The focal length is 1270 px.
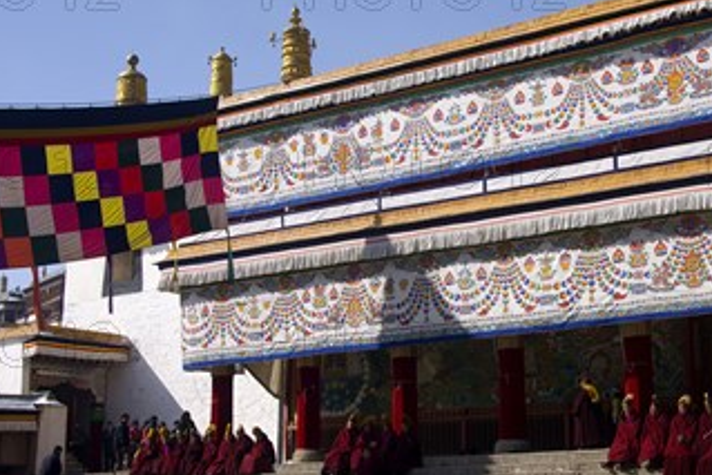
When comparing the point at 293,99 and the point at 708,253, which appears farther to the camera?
the point at 293,99

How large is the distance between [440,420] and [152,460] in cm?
408

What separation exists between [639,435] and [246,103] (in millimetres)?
8751

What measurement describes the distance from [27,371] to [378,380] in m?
7.95

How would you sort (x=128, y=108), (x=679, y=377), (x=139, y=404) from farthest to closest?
1. (x=139, y=404)
2. (x=679, y=377)
3. (x=128, y=108)

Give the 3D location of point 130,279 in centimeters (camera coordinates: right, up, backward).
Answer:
(-450, -85, -2607)

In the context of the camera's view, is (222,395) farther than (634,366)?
Yes

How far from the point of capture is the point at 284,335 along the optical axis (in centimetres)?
1786

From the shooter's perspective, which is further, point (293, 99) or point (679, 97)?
point (293, 99)

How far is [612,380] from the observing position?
1684cm

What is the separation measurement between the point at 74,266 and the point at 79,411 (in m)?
3.42

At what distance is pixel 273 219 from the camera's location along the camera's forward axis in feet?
62.5

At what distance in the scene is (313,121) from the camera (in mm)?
18887

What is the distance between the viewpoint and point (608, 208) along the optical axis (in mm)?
14917

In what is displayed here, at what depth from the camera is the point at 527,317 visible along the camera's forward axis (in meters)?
15.5

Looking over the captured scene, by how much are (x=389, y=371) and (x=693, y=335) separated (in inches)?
192

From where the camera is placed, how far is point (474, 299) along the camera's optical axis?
16109mm

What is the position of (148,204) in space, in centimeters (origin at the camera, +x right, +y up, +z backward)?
(-218, 35, -1368)

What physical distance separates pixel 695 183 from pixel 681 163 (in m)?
0.36

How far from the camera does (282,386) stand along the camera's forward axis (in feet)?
66.5

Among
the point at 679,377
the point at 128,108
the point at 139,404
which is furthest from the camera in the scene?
the point at 139,404

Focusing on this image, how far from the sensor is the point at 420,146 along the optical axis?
17690 mm

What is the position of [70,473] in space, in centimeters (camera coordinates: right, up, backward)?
(-454, -378, -2085)
